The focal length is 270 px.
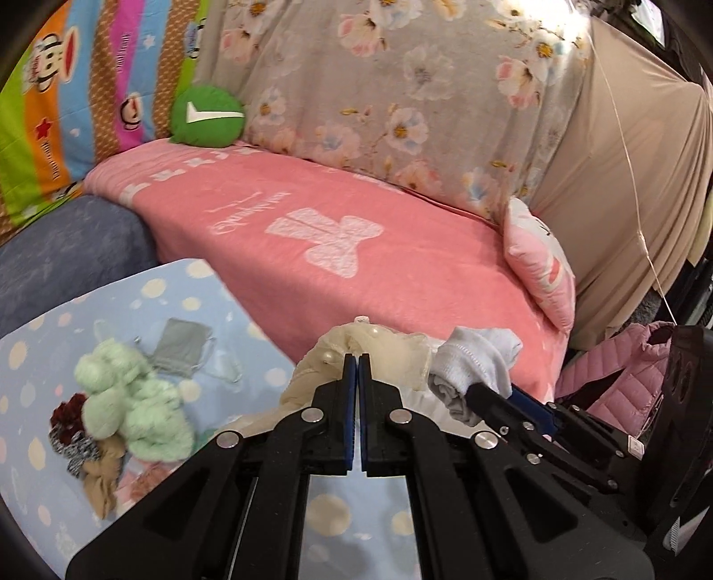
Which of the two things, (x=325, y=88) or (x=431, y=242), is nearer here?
(x=431, y=242)

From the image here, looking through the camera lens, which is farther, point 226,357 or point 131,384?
point 226,357

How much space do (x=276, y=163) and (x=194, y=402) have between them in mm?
888

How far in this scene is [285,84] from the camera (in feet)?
2.79

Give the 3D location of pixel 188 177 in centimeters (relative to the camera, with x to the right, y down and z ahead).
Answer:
(-50.9, -33.6, 66.2)

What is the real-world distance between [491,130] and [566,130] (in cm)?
29.7

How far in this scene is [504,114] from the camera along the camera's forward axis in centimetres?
71.2

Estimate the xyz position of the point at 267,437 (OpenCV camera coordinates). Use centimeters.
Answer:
(-2.7, 4.4, 7.1)

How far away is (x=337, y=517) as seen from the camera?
0.758ft

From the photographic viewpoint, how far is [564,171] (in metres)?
0.70

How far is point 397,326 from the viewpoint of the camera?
0.48 metres

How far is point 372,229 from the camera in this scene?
69.3cm

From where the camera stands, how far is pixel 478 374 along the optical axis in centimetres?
14.9

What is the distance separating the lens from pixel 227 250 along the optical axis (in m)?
0.50

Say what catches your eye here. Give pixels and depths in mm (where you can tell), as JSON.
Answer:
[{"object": "small grey pouch", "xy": [183, 344], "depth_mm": 328}, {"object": "blue spotted worktop", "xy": [214, 286], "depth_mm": 456}, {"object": "cream gauze scrunchie", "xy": [392, 353]}, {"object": "fluffy mint green scrunchie", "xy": [134, 402]}, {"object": "tan bow", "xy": [100, 482]}]

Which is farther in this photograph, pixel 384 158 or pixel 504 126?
pixel 384 158

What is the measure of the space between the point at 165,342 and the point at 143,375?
83 mm

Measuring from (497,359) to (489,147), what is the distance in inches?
37.09
